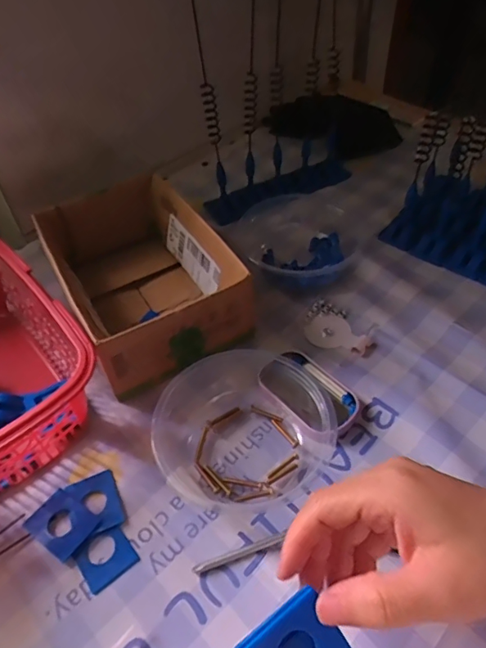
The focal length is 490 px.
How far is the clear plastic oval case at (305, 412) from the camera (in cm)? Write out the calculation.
Opposite edges: (270, 363), (350, 427)
Actual span ≈ 7.8 cm
Apparent span = √((350 - 270)² + (427 - 363)²) = 102 px
Distance = focal length · actual span / apparent span = 490 · 7.8 / 102 = 37.5 cm
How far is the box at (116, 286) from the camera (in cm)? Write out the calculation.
Opposite edges: (103, 190), (190, 363)
Actual span ≈ 17.1 cm
Apparent span = √((190 - 103)² + (363 - 190)²) = 194 px
Distance = focal length · actual span / apparent span = 490 · 17.1 / 194 = 43.2 cm
